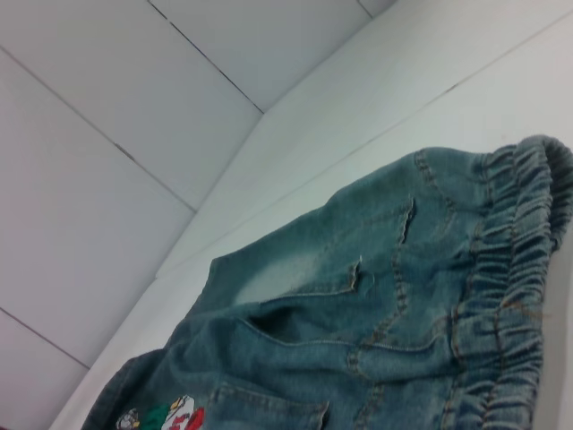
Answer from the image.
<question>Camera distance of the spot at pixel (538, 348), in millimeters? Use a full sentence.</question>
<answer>From where the picture was taken, the spot at pixel (538, 348) is about 242mm away.</answer>
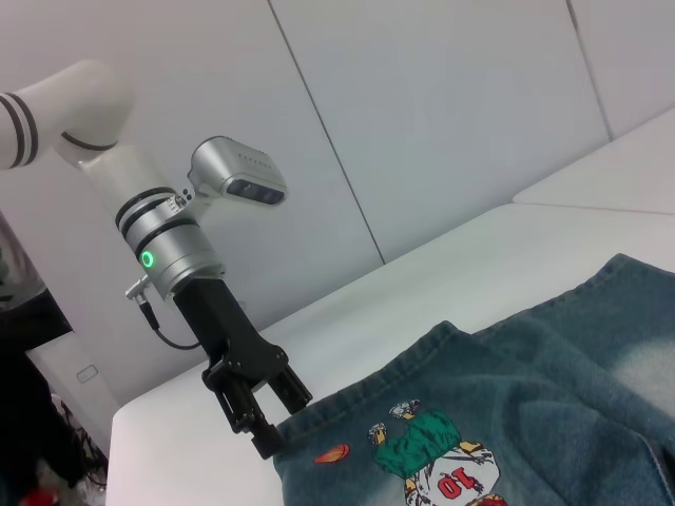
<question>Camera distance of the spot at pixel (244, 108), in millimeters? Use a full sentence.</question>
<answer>From where the picture was taken, the spot at pixel (244, 108) is about 792mm away.</answer>
